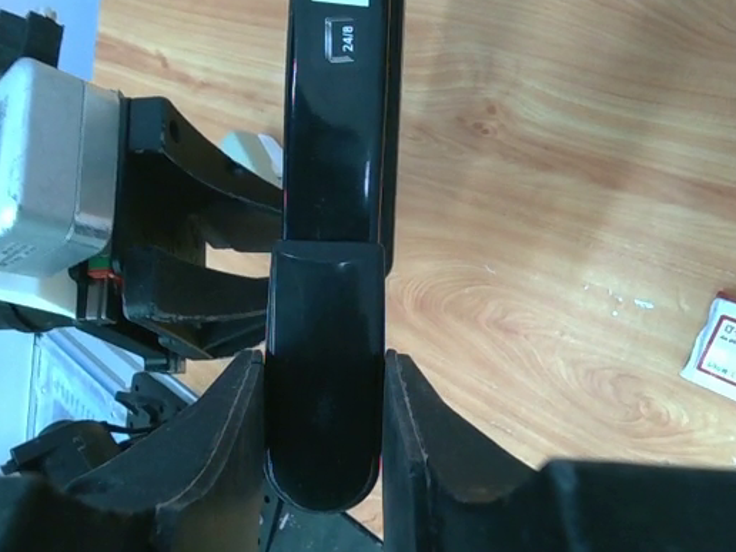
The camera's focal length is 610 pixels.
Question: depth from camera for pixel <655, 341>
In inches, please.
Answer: 12 inches.

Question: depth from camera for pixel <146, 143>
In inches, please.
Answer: 8 inches.

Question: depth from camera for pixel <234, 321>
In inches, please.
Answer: 10 inches.

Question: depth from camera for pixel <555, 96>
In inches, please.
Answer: 12 inches.

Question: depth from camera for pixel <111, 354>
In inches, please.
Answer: 23 inches.

